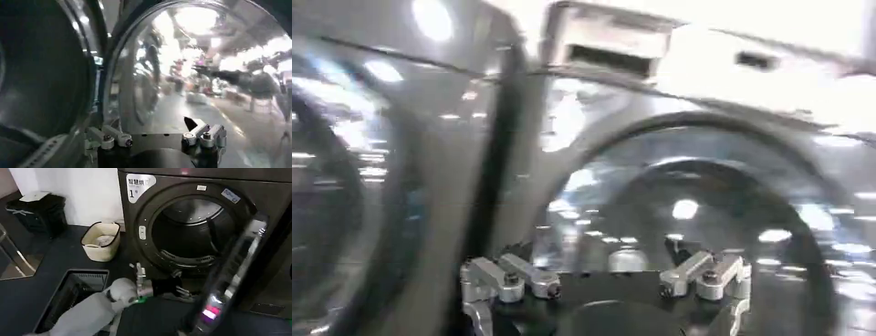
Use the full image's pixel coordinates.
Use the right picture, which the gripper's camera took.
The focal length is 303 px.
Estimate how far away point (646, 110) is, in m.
0.464
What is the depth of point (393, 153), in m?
0.466
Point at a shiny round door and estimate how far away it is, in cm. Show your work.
Location: (693, 210)
Endpoints: (570, 175), (840, 262)
Size in pixels = sqrt((840 - 570)^2 + (262 - 175)^2) = 284 px
Real size: about 41.6 cm
Depth = focal length * real size / size in pixels = 303 * 41.6 / 284 = 44.4 cm
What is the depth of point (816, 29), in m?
0.467
